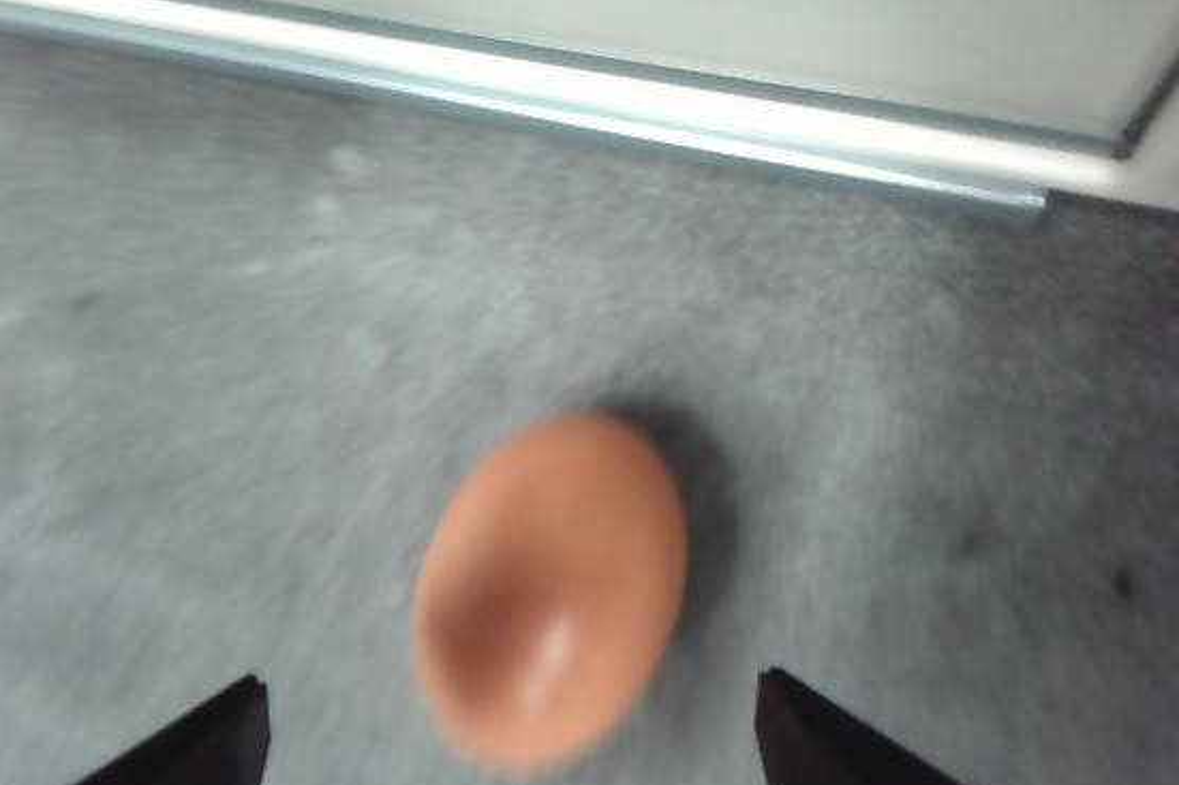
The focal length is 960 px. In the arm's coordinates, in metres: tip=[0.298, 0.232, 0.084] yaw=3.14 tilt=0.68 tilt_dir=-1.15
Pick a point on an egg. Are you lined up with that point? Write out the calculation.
Egg: at (548, 593)
Going straight down, the gripper lands at: (571, 705)
Gap right in the image ~ -0.002 m
Gap up in the image ~ 0.017 m
Image right, in the arm's axes = (cos(yaw), sin(yaw)) = (cos(3.14), sin(3.14)) = (-1.000, 0.002)
Image up, in the arm's axes = (-sin(yaw), cos(yaw)) = (-0.002, -1.000)
Move = gap right * image right + gap up * image up = -0.002 * (-1.000, 0.002) + 0.017 * (-0.002, -1.000) = (0.002, -0.017) m
Goal = tip + move = (0.298, 0.232) + (0.002, -0.017) = (0.300, 0.215) m
Distance to move = sqrt(0.002**2 + (-0.017)**2) = 0.017 m
Lined up (within 0.02 m)? 0.017 < 0.02, so yes
